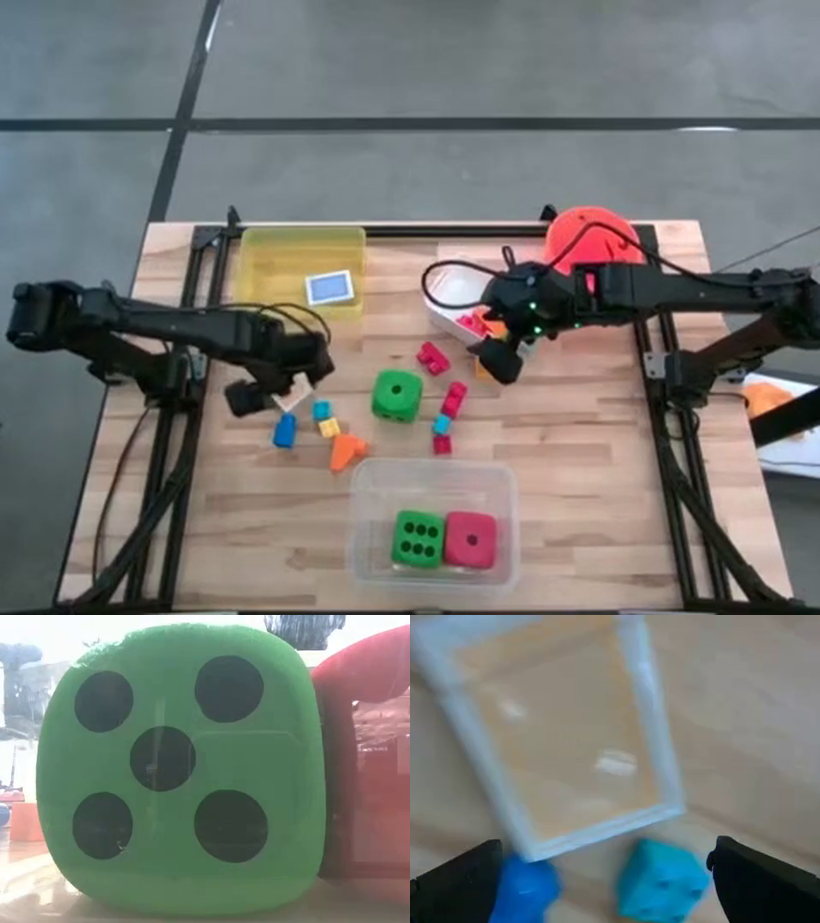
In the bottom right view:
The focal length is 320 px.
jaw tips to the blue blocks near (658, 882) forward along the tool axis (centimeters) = 1.9
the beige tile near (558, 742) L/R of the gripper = left
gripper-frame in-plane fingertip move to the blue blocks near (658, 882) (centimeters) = 2.5 right / 2.6 down
